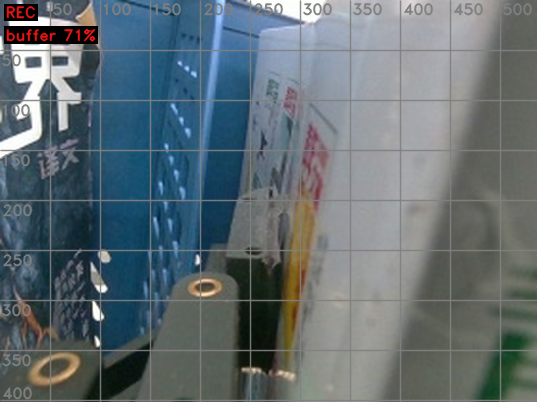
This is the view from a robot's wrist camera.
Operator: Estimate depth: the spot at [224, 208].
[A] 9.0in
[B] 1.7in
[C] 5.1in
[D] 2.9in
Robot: [A]
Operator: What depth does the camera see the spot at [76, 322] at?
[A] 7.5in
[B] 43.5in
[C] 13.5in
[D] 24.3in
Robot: [A]
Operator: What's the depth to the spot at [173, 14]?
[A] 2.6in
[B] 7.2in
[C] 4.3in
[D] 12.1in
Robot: [B]
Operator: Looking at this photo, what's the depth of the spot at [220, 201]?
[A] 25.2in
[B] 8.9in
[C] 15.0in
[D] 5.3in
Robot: [B]
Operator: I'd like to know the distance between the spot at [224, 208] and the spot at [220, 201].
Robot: 0.2in
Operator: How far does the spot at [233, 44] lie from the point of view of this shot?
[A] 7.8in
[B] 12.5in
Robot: [A]
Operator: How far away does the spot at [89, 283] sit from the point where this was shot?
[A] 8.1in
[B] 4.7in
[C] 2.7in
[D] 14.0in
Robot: [A]
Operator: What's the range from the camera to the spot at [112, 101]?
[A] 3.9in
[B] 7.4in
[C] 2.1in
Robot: [B]
